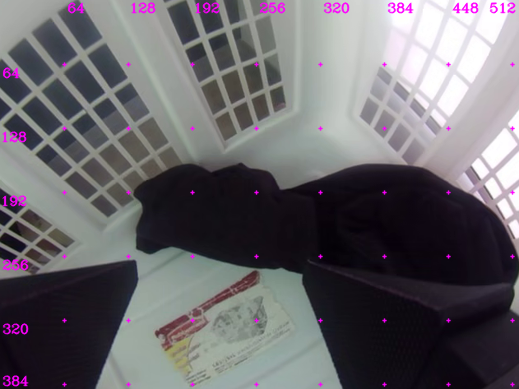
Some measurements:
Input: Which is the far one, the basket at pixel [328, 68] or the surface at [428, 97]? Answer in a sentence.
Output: The basket at pixel [328, 68] is deeper.
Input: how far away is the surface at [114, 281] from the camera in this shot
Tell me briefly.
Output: Looks like 0.080 m.
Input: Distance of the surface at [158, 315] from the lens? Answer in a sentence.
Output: That's 0.235 m.
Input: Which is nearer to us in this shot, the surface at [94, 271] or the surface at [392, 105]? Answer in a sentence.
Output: That's the surface at [94, 271].
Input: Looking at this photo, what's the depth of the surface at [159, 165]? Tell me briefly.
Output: Looks like 0.263 m.
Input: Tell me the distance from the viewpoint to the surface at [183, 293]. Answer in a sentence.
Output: I'd say 0.242 m.
